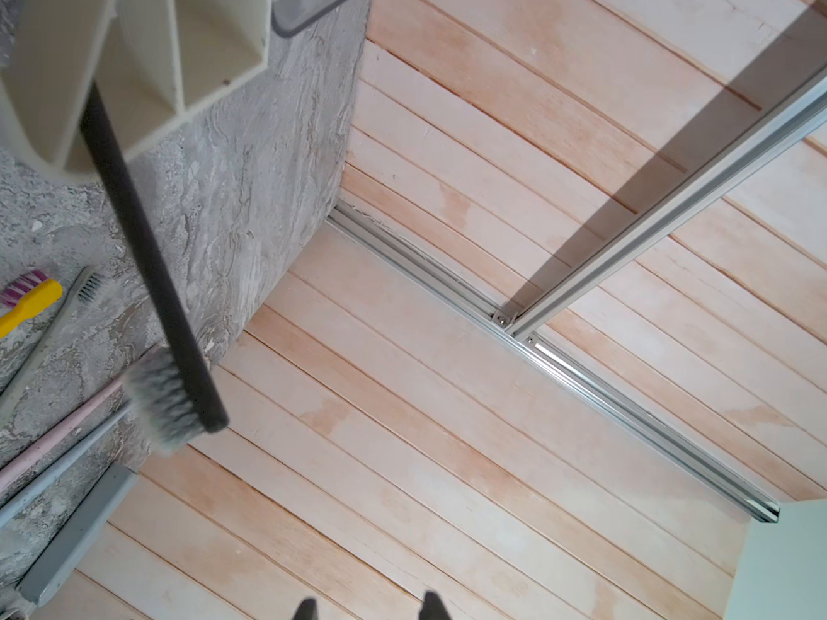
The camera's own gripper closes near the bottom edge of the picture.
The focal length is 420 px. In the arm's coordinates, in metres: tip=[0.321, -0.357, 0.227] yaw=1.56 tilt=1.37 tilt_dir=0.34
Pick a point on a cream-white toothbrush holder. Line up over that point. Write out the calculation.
Cream-white toothbrush holder: at (51, 71)
Spot straight below the gripper: left of the picture
Error right in the picture ≈ 0.058 m
Error up in the picture ≈ 0.017 m
Picture right, in the arm's axes = (cos(yaw), sin(yaw)) = (cos(1.56), sin(1.56)) = (0.011, 1.000)
Picture up, in the arm's axes = (-sin(yaw), cos(yaw)) = (-1.000, 0.011)
Move = error right × picture right + error up × picture up = 0.058 × (0.011, 1.000) + 0.017 × (-1.000, 0.011) = (-0.016, 0.058) m
Goal = tip + move = (0.321, -0.357) + (-0.016, 0.058) = (0.305, -0.299) m
Length of the move = √((-0.016)² + 0.058²) = 0.060 m
Lined up before the move (within 0.02 m)? 0.060 ≥ 0.02, so no
